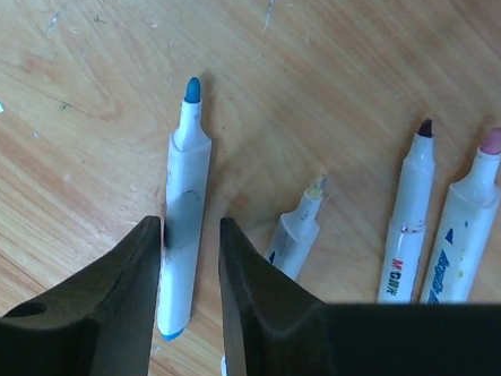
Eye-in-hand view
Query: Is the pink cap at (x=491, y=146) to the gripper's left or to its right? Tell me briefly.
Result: Compared with the jaws, the pink cap at (x=491, y=146) is off to the right.
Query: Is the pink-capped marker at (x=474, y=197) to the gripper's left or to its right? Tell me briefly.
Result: Compared with the jaws, the pink-capped marker at (x=474, y=197) is off to the right.
